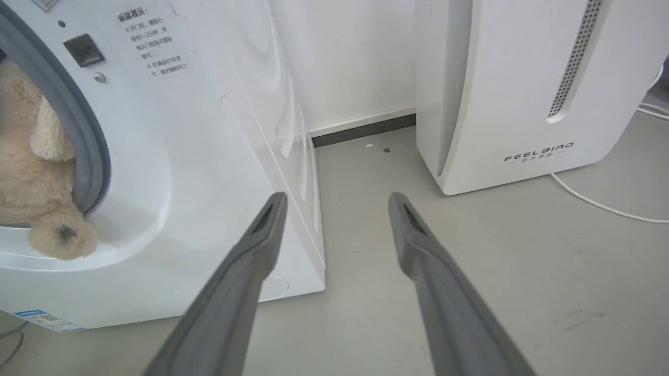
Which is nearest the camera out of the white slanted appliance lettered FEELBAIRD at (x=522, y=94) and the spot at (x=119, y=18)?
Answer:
The spot at (x=119, y=18)
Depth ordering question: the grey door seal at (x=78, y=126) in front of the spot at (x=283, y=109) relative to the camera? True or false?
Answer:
True
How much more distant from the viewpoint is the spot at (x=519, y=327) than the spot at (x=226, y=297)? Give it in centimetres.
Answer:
33.8 cm
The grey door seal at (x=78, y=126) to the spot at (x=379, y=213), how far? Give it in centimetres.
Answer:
54.9 cm
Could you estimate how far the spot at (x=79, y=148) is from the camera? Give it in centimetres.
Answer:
25.8 cm
